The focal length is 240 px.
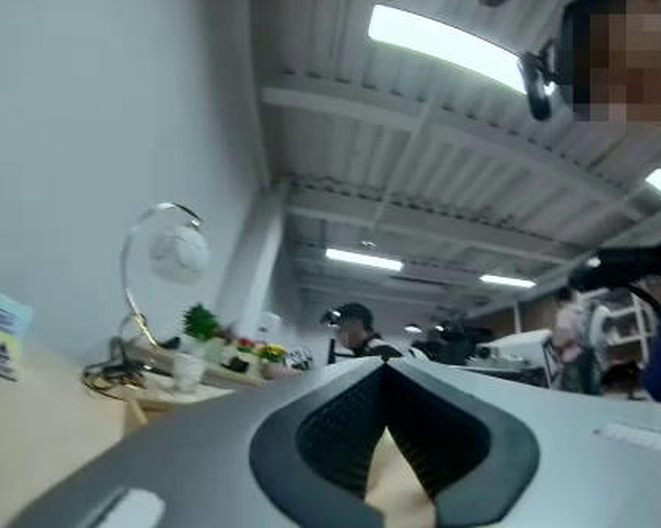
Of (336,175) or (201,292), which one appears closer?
(201,292)

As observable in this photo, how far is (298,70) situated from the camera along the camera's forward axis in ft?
6.000

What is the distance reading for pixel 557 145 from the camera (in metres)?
1.677

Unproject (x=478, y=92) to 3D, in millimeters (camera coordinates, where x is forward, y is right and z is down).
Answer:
(1563, 1278, -1566)

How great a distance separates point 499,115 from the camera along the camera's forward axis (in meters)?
1.686

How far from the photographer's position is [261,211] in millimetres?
2927

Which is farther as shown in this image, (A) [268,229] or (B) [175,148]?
(A) [268,229]

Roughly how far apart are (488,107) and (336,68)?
147.2cm

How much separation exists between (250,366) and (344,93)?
2.167 m

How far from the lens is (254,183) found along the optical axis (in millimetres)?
2748

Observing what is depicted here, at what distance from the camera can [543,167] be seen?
1.745 metres

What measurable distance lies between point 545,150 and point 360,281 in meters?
4.021

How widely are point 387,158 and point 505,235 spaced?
7.805ft

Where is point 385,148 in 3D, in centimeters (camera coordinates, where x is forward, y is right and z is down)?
(249.6, 60.2, -133.0)

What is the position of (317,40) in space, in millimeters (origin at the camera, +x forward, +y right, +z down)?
(1536, -191, -1850)

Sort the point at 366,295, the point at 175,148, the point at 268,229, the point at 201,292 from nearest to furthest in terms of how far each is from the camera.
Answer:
1. the point at 175,148
2. the point at 201,292
3. the point at 268,229
4. the point at 366,295

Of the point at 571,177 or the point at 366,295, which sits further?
the point at 366,295

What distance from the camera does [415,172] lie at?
269.7 cm

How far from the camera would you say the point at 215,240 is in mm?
2130

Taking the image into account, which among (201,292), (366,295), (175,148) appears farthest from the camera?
(366,295)

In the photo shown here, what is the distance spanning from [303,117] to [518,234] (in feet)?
12.199

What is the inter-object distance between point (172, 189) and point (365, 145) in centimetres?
201.9

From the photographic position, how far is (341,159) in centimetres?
282.1
